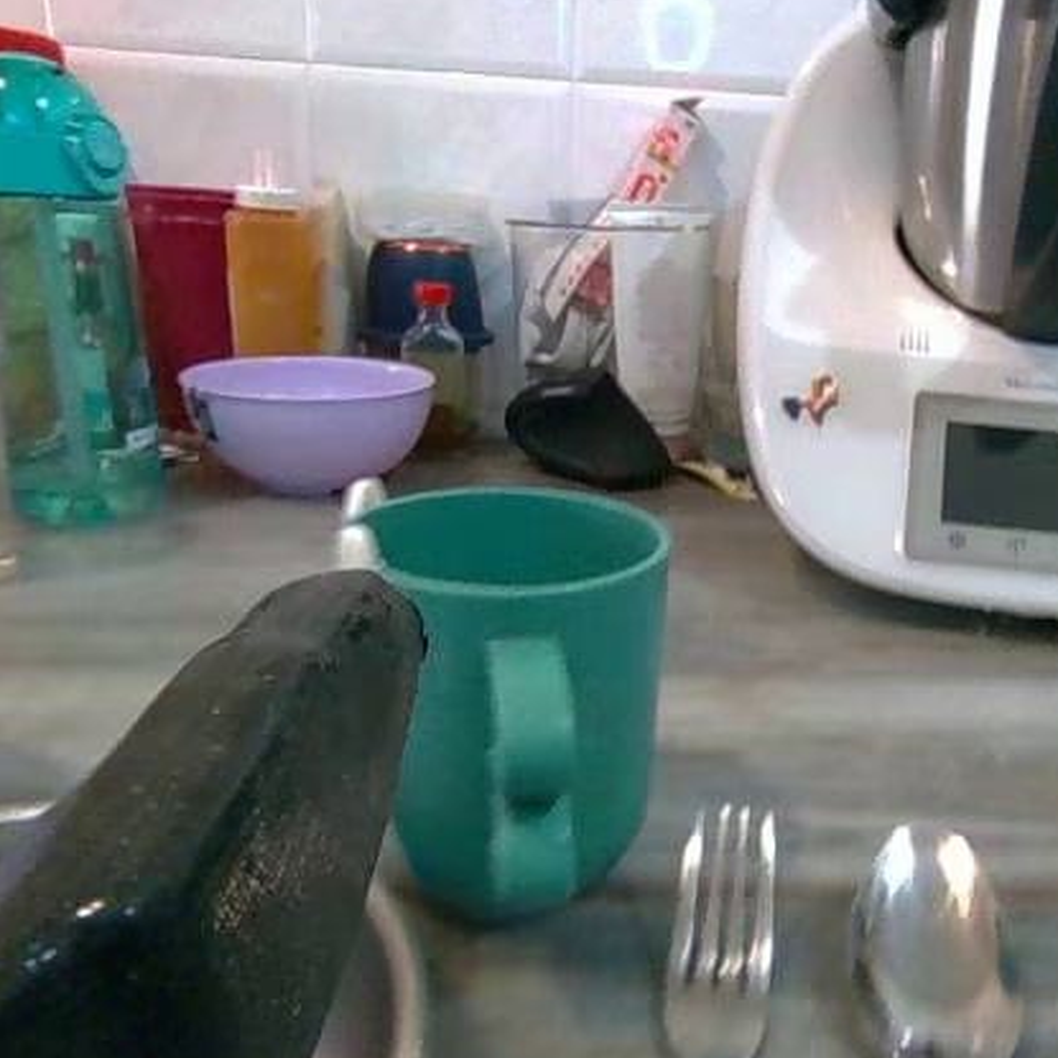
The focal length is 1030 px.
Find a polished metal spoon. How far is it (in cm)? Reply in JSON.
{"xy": [936, 962], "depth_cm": 22.6}
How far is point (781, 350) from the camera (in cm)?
49.2
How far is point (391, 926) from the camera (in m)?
0.207
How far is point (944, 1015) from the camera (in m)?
0.218
